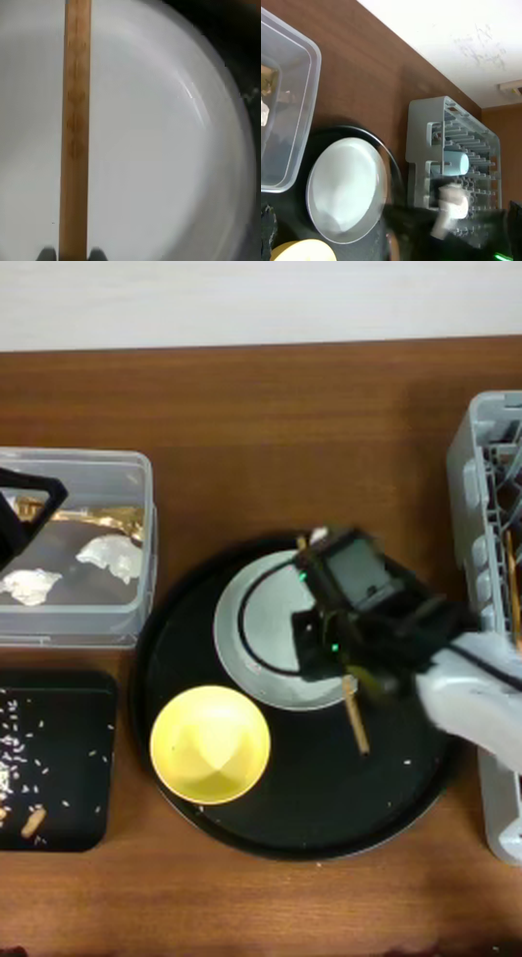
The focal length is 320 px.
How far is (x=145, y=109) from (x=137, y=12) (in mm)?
49

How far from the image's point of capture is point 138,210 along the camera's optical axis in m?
0.171

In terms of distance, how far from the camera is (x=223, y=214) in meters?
0.162

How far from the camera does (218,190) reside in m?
0.166

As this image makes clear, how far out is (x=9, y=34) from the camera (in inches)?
6.70

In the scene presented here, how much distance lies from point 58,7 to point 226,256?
15.0cm

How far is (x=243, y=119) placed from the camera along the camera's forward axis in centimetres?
16.3

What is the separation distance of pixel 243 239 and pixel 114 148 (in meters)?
0.081

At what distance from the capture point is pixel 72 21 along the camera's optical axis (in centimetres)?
9.0

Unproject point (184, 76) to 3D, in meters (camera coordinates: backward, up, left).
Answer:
(-0.172, 0.027, -0.026)

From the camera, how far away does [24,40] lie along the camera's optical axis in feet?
0.562

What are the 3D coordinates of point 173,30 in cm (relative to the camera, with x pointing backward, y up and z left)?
(-16.6, 4.9, -2.0)

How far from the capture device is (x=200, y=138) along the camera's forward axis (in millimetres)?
173

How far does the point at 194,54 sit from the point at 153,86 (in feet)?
0.082

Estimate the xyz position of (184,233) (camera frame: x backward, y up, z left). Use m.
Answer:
(-0.169, -0.053, -0.027)

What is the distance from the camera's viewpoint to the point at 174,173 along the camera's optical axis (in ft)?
0.570

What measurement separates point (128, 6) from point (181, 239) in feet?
0.397

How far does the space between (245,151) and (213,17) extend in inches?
2.71
